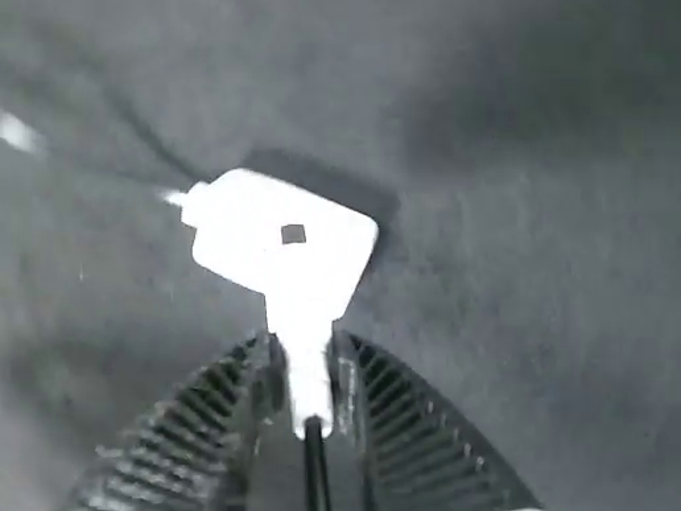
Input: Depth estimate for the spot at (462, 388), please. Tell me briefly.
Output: About 8.0 in.
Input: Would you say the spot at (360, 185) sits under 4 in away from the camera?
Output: No.
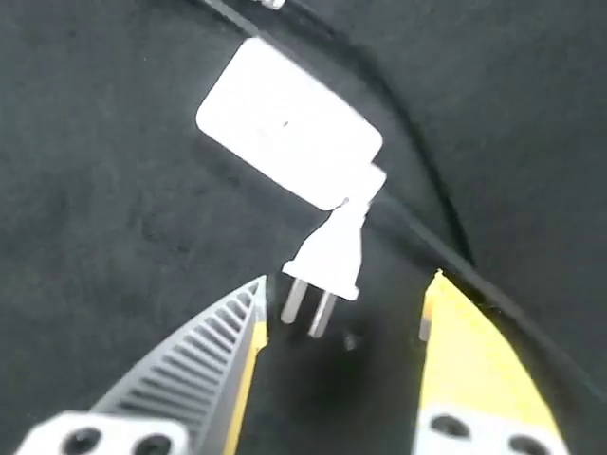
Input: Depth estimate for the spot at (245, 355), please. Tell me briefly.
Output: About 4.0 in.
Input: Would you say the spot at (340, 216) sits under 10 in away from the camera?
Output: Yes.
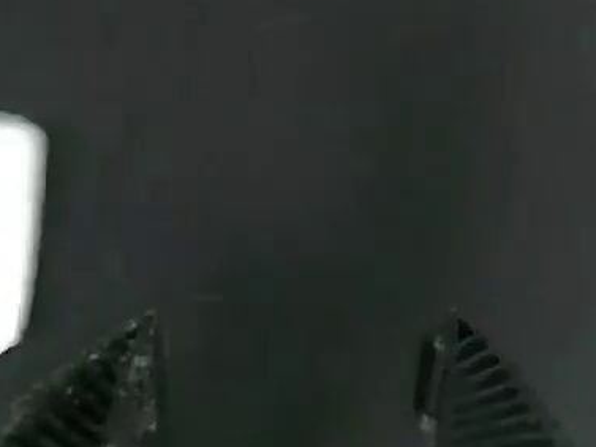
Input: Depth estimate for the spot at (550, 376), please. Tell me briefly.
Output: About 10.7 in.
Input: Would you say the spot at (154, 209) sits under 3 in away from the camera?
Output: No.
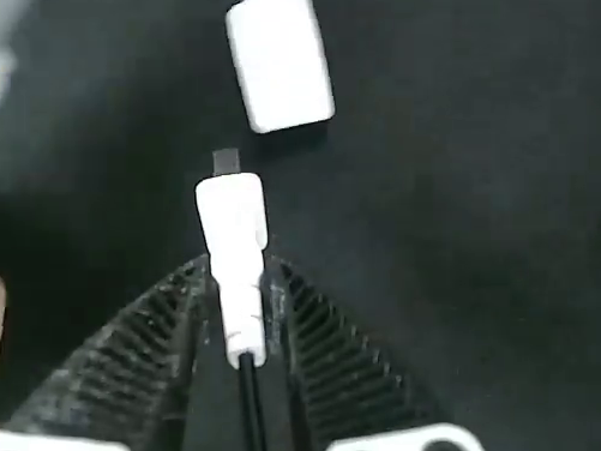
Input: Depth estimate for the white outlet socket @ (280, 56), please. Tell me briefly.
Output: About 8.2 in.
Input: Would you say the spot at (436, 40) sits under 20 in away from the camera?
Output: Yes.
